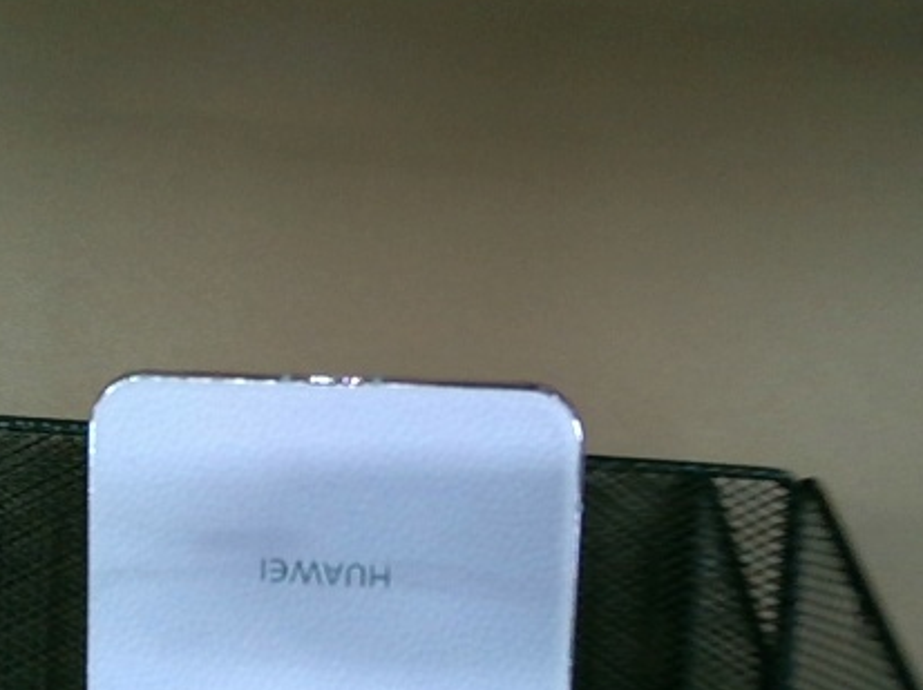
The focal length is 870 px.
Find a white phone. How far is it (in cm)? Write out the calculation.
Location: (334, 561)
Edge pixels: (90, 639), (568, 663)
Apparent span = √((568 − 90)² + (663 − 639)²) = 479 px
True span ≈ 7.3 cm
Depth = focal length × true span / apparent span = 870 × 7.3 / 479 = 13.3 cm
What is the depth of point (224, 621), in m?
0.131
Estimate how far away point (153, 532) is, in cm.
13.1
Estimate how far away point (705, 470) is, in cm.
26.1
